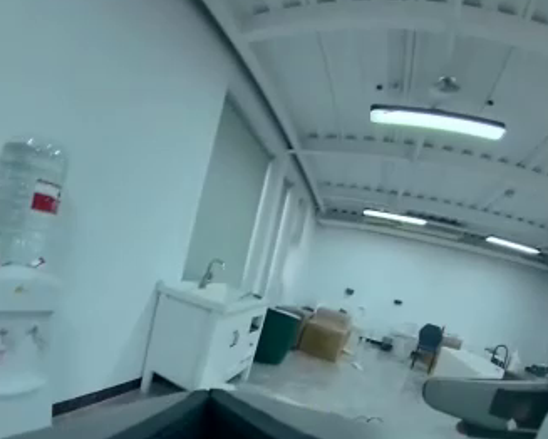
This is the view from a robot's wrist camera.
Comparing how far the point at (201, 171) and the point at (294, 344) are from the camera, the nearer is the point at (201, 171).
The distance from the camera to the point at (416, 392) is 2.69 m.
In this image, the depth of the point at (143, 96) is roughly 1.20 m.
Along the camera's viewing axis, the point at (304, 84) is 2.53 m out.
